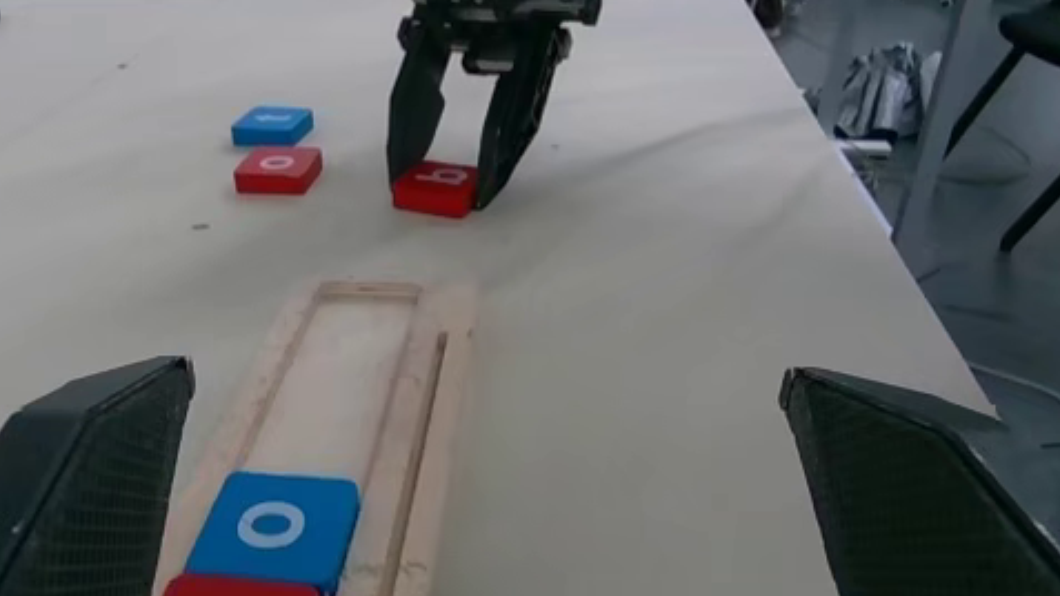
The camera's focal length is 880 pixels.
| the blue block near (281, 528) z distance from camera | 7.5in |
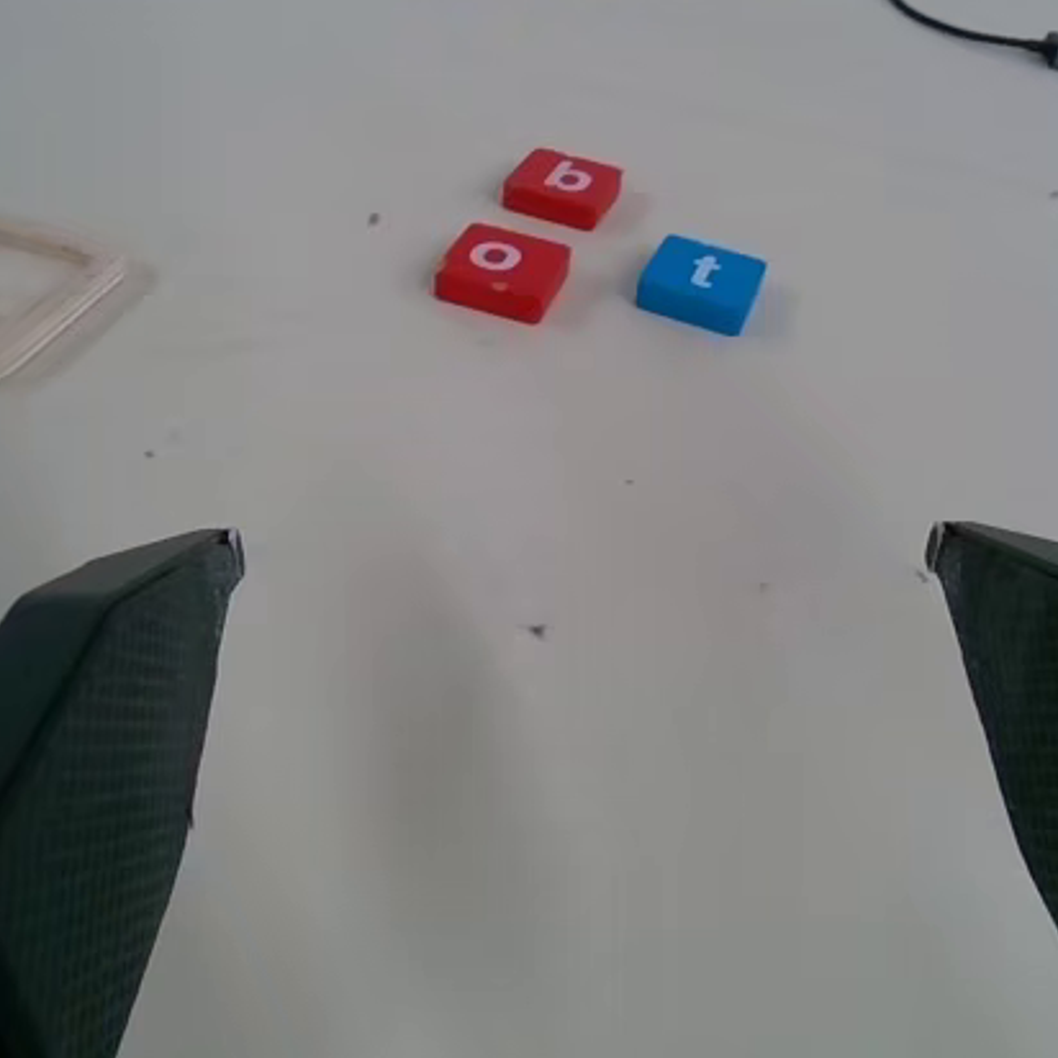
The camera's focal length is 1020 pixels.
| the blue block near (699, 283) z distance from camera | 11.1in |
